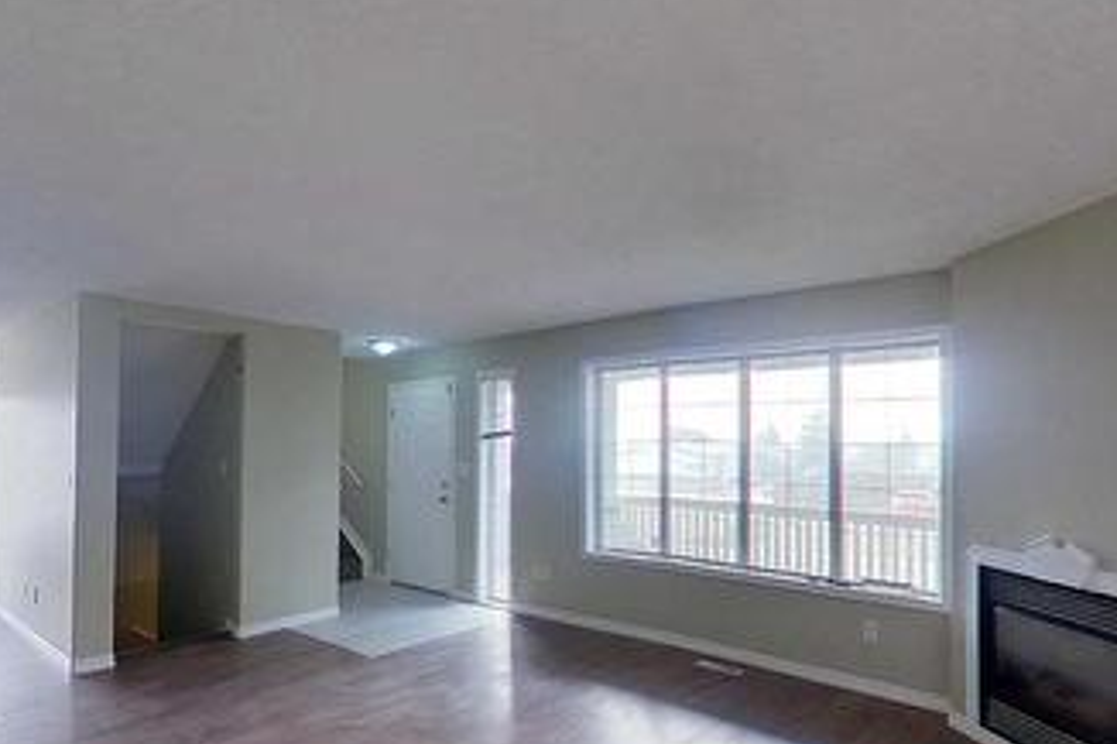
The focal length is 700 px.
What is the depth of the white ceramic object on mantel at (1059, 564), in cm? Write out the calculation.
Edges: (1020, 548), (1099, 569)
True span ~ 32.6 cm
Apparent span = sqrt((1099 - 1020)**2 + (569 - 548)**2) = 82 px
Depth = focal length * true span / apparent span = 700 * 32.6 / 82 = 278.3 cm
